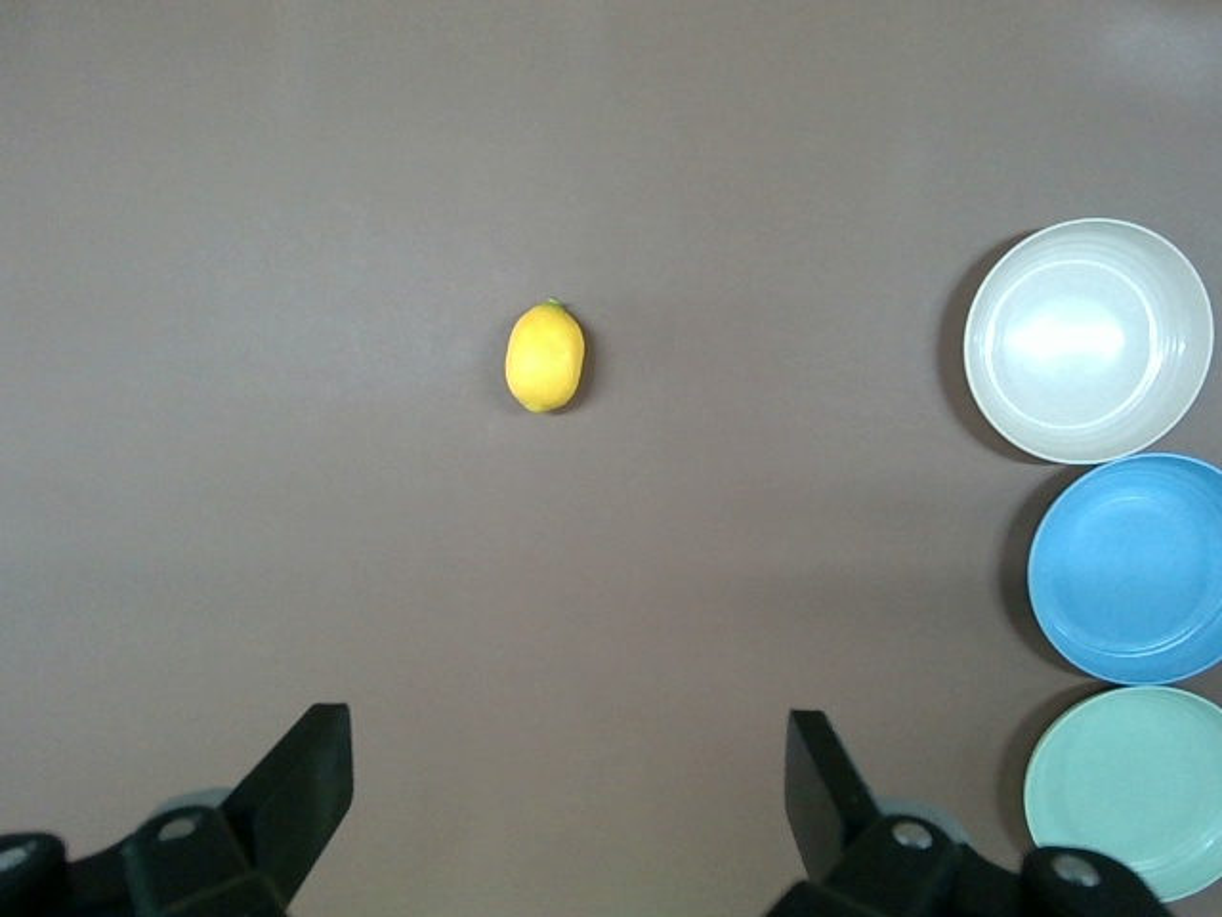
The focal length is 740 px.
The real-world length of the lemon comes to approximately 8.7 centimeters.
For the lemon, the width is 6.1 centimeters.
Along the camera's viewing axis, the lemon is 58.0 centimeters out.
